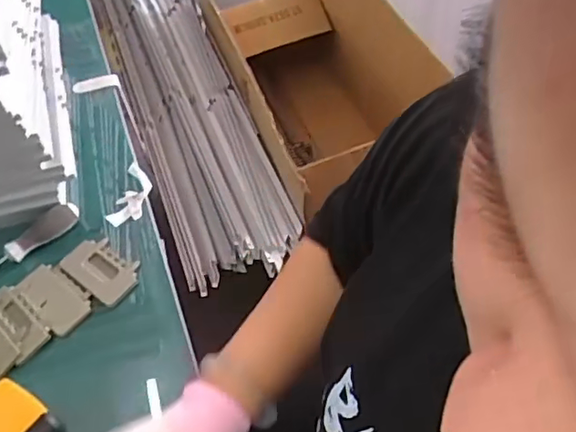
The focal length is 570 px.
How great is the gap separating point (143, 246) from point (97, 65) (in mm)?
581

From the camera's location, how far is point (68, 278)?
2.037ft

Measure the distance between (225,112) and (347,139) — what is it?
0.47 metres

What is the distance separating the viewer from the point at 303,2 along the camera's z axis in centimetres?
113.0

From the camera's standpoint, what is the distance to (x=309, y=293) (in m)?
0.47

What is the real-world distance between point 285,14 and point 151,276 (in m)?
0.58

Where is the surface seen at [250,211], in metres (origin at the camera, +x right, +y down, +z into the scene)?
(-0.057, -0.006, 0.867)

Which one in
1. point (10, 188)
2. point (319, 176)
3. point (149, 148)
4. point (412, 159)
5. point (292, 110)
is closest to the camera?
point (412, 159)

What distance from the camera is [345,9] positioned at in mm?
1138

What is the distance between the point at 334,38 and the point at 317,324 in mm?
838

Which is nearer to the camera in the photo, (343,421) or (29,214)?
(343,421)

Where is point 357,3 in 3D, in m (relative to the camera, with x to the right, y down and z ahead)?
(0.139, -0.422, 1.123)

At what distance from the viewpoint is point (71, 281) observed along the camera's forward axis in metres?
0.62

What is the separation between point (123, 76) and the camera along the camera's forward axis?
3.697 ft

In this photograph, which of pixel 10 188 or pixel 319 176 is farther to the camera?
pixel 319 176

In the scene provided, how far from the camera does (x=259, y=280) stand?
2.636ft

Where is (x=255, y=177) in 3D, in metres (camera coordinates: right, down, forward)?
(-0.052, -0.062, 0.910)

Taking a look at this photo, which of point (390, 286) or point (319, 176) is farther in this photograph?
point (319, 176)

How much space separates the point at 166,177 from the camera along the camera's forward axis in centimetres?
88.6

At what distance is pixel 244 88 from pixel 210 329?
440 mm

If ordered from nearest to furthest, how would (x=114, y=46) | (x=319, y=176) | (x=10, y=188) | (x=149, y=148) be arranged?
(x=10, y=188) < (x=319, y=176) < (x=149, y=148) < (x=114, y=46)

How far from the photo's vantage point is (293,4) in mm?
1130

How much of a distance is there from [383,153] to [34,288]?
42.6 centimetres
